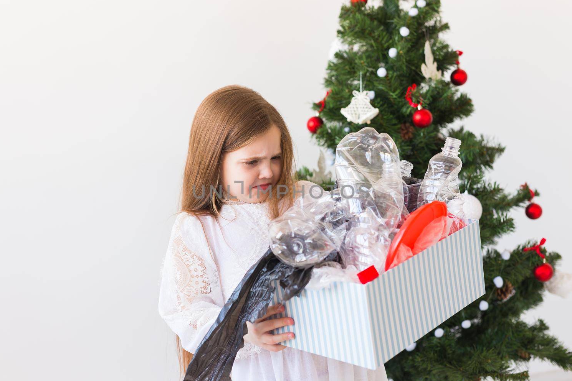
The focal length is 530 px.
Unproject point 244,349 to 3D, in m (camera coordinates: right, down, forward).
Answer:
(-0.09, 0.33, 1.08)

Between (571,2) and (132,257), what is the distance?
2.15 metres

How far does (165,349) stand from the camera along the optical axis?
2161mm

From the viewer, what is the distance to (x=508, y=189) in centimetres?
240

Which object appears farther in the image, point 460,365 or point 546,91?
point 546,91

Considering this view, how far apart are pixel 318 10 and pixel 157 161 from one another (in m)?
0.94

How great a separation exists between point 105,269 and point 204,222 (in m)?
1.02

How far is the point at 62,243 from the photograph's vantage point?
1.94 meters

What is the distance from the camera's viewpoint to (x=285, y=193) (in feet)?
4.12

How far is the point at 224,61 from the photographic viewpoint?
2.10 metres

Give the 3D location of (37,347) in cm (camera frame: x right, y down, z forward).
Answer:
(-92, 58, 195)

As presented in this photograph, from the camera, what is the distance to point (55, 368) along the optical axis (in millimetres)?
1993

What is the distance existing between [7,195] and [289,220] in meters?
1.40

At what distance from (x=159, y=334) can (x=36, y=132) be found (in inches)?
36.4

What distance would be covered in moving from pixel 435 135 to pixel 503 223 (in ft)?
1.15

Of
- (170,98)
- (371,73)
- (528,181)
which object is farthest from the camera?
(528,181)

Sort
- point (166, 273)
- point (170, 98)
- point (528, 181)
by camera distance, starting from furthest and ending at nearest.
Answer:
point (528, 181), point (170, 98), point (166, 273)

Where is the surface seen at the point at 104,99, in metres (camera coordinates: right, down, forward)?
(-0.67, -0.34, 1.95)

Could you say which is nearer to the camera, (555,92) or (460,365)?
(460,365)

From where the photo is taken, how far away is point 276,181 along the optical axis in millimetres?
1224

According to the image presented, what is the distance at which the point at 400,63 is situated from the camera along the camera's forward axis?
1597 mm

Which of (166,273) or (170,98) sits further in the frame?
(170,98)

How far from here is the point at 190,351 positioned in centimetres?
101
